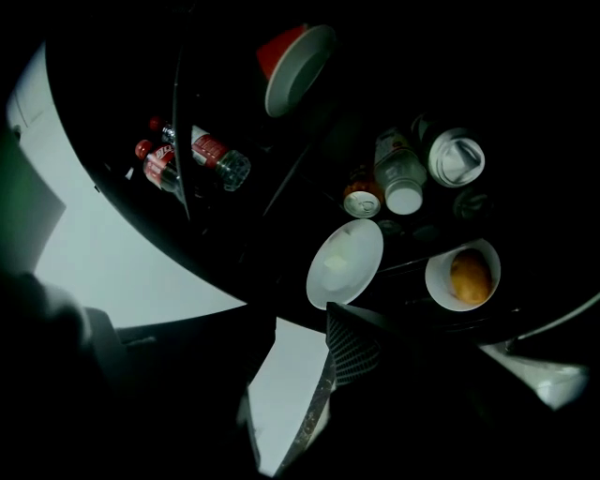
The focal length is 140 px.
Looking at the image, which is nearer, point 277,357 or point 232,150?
point 232,150

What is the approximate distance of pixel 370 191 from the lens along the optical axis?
0.175m

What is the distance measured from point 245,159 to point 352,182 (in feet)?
0.560

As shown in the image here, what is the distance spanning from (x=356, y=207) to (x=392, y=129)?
0.481 ft

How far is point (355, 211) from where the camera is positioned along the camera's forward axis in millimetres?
204

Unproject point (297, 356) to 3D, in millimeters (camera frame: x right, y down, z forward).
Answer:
(-11, 455, 447)

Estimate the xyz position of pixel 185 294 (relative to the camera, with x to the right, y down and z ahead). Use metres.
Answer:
(-0.365, 0.181, 0.357)

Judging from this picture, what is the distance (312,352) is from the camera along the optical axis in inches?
18.74

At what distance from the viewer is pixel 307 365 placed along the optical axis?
1.475 feet

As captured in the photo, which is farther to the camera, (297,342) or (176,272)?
(297,342)

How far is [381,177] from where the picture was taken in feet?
0.504

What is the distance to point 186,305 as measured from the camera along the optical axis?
348 millimetres

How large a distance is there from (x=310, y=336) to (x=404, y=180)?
23.39 inches

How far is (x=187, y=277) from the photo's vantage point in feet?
1.238

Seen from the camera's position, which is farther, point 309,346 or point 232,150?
point 309,346

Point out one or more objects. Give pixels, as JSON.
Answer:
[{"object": "white plate", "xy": [344, 264]}, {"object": "orange fruit", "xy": [472, 276]}]

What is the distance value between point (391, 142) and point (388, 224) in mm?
123

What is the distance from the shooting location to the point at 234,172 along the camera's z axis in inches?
7.71
